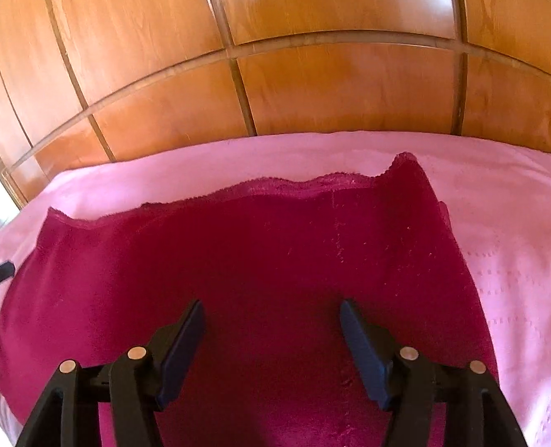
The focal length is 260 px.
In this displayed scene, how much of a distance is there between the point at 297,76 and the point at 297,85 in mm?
16

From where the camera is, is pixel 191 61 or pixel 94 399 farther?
pixel 191 61

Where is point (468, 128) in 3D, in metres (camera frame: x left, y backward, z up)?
(-0.357, -0.349, 0.181)

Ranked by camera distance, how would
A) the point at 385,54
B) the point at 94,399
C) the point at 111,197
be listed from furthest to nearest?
the point at 111,197, the point at 385,54, the point at 94,399

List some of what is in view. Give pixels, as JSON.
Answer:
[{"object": "garment", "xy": [250, 253]}]

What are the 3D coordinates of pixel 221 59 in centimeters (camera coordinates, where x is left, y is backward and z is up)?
(9.0, -37.0, 28.7)

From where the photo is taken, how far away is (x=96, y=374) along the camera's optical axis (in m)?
0.060

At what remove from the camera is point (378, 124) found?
401mm

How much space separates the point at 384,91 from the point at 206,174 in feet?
1.046

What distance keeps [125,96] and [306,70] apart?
0.378m

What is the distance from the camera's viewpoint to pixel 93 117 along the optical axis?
0.468 m

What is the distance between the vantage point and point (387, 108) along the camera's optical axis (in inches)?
14.83

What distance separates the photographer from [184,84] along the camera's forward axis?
40.9 cm

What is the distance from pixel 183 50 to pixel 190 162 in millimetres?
215

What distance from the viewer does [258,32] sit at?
32.6 cm

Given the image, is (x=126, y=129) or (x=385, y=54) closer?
(x=385, y=54)

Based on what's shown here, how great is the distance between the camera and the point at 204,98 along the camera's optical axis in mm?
426

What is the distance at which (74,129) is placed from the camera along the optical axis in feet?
1.619
